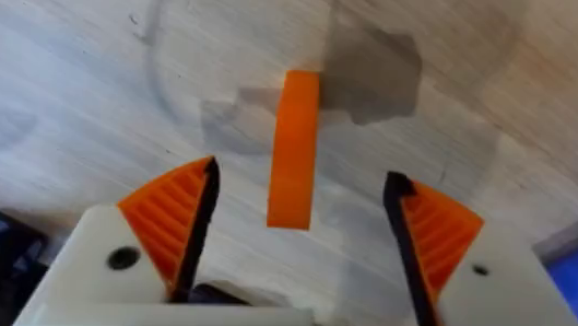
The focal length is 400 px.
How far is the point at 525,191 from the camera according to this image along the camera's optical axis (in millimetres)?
259

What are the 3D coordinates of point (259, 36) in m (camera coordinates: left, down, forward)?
(0.016, -0.069, 0.218)

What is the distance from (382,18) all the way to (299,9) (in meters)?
0.044

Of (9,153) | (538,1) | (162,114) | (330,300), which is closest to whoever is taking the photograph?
(538,1)

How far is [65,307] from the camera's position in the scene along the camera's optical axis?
0.127m

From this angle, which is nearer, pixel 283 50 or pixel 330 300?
pixel 283 50

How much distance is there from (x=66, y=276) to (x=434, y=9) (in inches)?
7.91

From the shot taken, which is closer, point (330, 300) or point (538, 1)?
point (538, 1)

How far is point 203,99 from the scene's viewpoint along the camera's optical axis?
0.243 metres

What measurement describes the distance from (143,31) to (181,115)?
0.054 m

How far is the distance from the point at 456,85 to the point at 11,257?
1.092 ft

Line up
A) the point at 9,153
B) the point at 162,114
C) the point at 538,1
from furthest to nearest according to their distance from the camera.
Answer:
the point at 9,153, the point at 162,114, the point at 538,1

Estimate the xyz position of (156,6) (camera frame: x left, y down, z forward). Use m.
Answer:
(0.071, -0.084, 0.215)

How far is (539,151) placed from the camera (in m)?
0.242

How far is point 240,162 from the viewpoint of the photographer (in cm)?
26.8

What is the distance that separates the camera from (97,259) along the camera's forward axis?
0.146m

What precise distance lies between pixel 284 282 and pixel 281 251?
3.8 centimetres

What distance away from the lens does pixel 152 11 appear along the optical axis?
8.52 inches

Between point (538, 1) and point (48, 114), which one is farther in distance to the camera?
point (48, 114)

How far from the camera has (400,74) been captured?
0.223 metres

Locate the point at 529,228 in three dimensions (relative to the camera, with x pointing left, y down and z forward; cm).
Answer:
(-16.8, 4.5, 27.6)

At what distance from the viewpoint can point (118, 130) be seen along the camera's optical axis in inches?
10.34

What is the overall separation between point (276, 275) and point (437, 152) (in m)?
0.163
